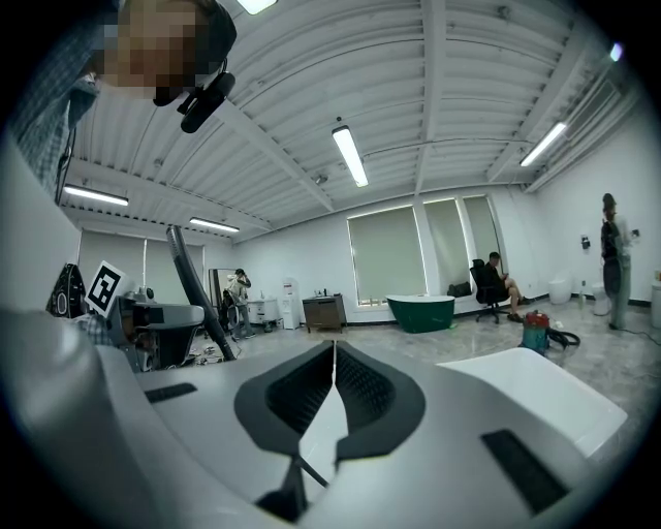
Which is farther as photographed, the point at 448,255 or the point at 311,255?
the point at 311,255

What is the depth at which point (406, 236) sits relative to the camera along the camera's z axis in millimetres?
3277

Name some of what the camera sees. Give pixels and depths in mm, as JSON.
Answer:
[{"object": "green tub", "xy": [419, 310], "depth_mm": 2376}]

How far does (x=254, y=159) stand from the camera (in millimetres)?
1870

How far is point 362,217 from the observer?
363.4 cm

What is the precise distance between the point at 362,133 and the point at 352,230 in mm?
2206

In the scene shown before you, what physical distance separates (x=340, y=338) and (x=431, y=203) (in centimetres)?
353.1

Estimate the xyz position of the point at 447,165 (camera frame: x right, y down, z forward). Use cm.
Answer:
(221.1, -186.8, 228.1)

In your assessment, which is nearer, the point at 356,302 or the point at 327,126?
the point at 327,126

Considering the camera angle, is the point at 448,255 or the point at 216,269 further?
the point at 216,269

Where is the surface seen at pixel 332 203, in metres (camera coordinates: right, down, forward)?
(-0.012, -1.408, 3.501)

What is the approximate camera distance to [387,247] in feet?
11.163

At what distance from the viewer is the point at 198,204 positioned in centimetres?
231.8

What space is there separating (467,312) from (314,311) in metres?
3.238

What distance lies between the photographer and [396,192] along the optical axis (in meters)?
3.054

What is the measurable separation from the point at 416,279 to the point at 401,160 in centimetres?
239.8

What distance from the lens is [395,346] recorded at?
211.1cm

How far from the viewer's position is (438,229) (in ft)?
9.876
